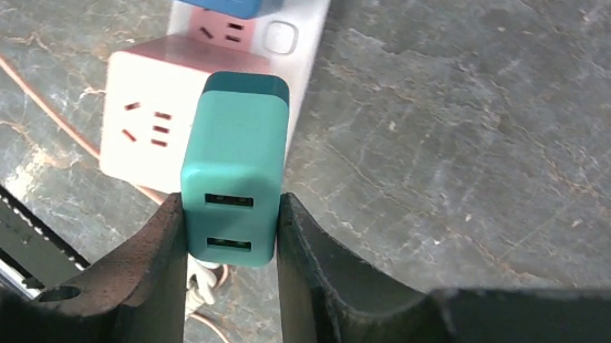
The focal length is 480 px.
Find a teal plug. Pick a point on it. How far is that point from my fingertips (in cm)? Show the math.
Where the fingertips would meet: pixel (233, 202), depth: about 15.0 cm
Teal plug: pixel (232, 163), depth: about 11.8 cm
Forward = object depth - fingertip depth = 11.8 - 15.0 = -3.2 cm
Right of the fingertips: about 0.0 cm
Down from the fingertips: about -1.3 cm
Distance = sqrt(forward^2 + right^2 + down^2) = sqrt((-3.2)^2 + 0.0^2 + (-1.3)^2) = 3.5 cm
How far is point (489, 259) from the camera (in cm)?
29.0
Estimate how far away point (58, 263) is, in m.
0.363
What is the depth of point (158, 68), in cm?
19.8
